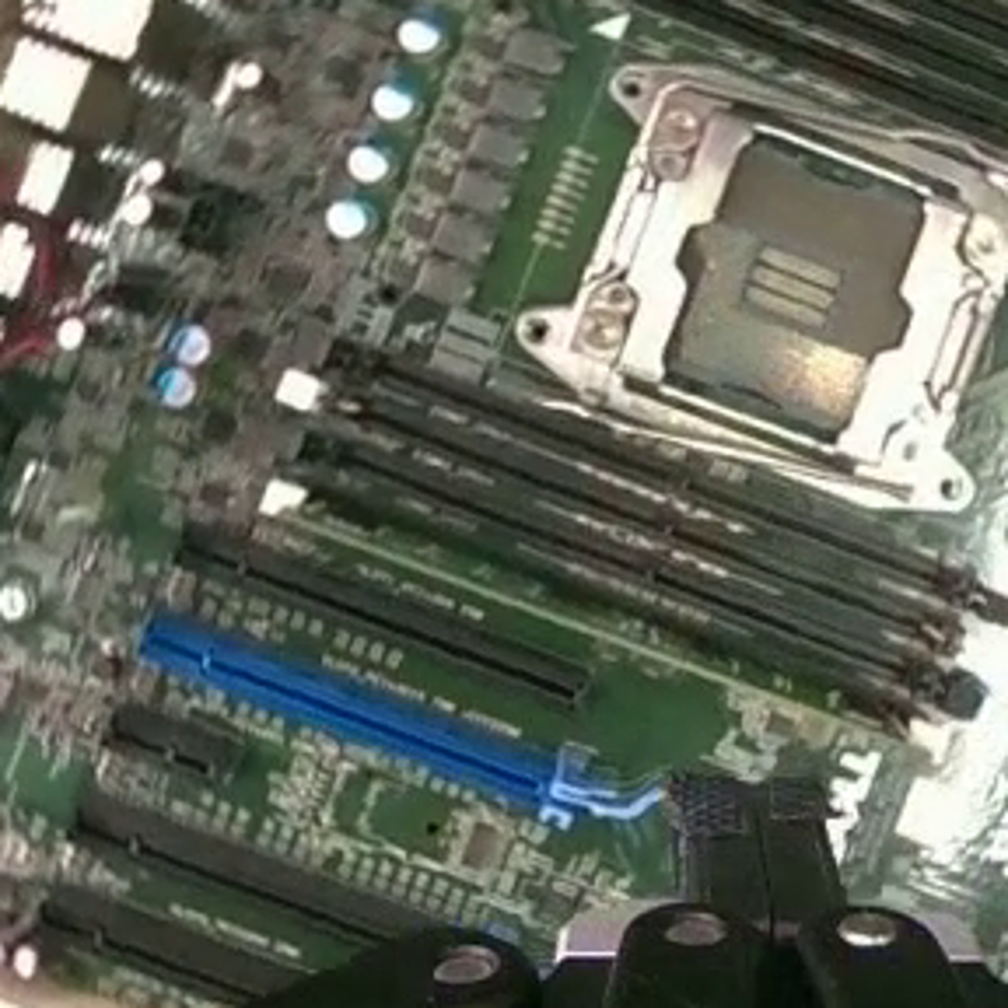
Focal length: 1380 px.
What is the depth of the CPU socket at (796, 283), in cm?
29.3
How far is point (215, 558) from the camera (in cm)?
28.3
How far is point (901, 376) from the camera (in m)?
0.293
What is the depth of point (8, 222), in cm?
27.7
